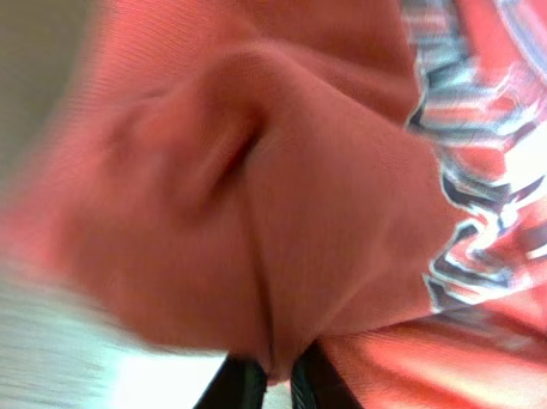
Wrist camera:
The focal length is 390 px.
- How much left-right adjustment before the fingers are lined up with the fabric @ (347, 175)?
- right: 2.0 cm
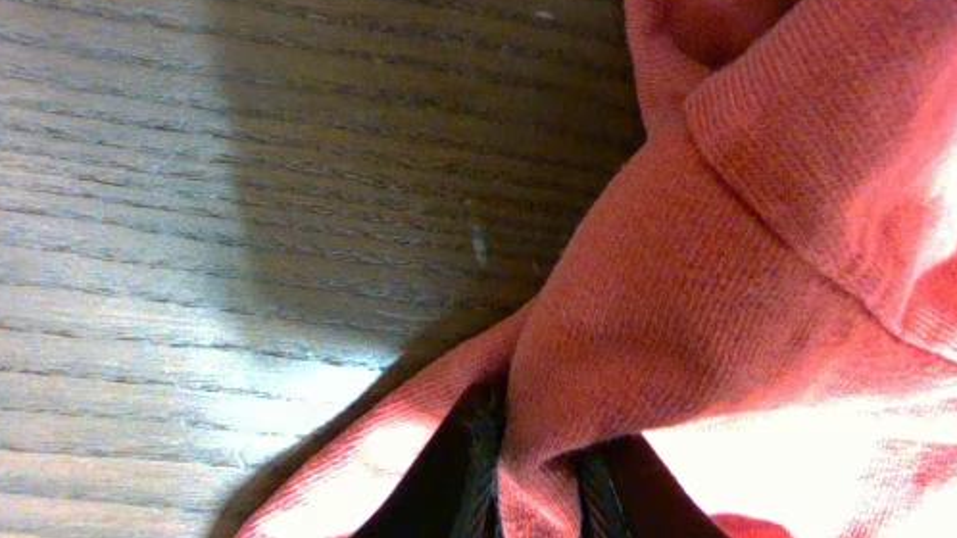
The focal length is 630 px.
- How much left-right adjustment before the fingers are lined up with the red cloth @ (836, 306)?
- right: 4.2 cm
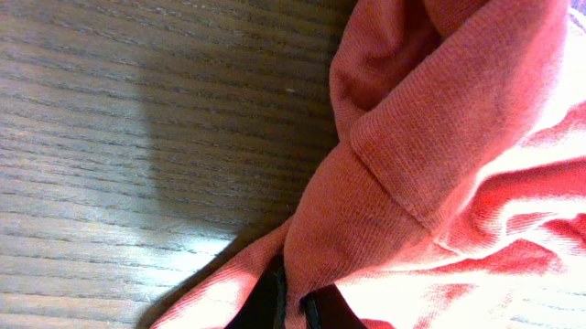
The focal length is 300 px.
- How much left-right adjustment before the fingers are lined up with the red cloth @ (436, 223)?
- right: 4.1 cm
